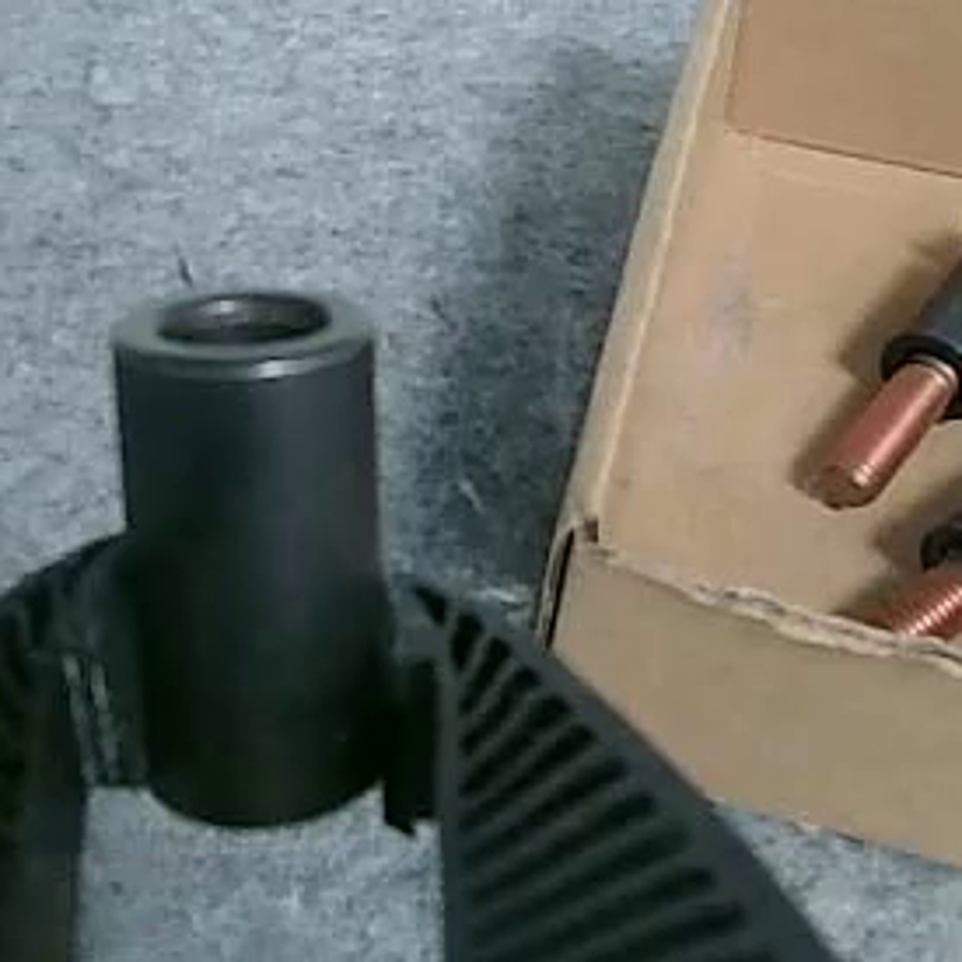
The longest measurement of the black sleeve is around 0.040 m.
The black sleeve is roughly 0.020 m across.
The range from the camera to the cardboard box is 0.188 m.
